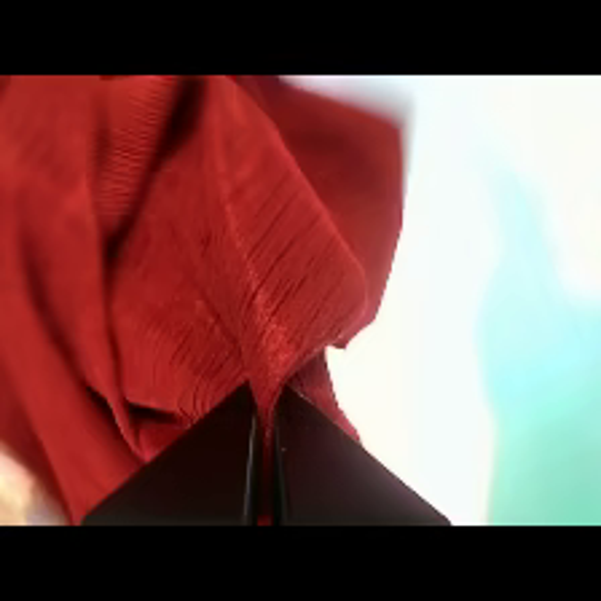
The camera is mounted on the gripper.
- Tell me the distance from the viewpoint to the spot at pixel 438,465. Roughly is fine.
- Roughly 340 mm from the viewpoint.
- Judging from the image, how far is the spot at pixel 454,452 from the spot at pixel 529,503? Roughly is fine.
- My estimate is 44 mm.
- Find the depth of the spot at pixel 454,452. Roughly is fine.
- That's 338 mm.
- How far would I have to move to get from the spot at pixel 527,328 to the spot at pixel 438,465 in a straight line? Roughly is fine.
- Straight line: 88 mm.
- What is the depth value of the spot at pixel 529,503? Roughly is fine.
- Depth: 318 mm.
